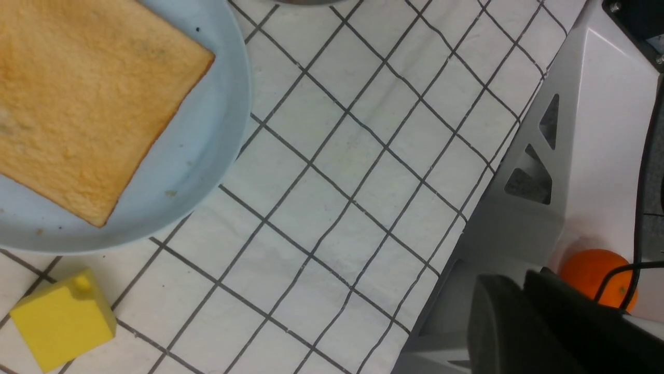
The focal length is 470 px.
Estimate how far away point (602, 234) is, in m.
0.58
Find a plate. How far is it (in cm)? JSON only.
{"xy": [192, 155], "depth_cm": 29.2}
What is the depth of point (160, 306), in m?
0.28
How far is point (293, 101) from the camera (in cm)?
32.0
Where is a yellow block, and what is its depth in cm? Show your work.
Pixel: (63, 317)
Opposite edges: (47, 287), (82, 353)
Size in pixels = √((82 - 47)² + (353 - 287)²) = 75 px
Actual size ≈ 4.0 cm
Depth = focal length × actual size / size in pixels = 470 × 4.0 / 75 = 25.1 cm
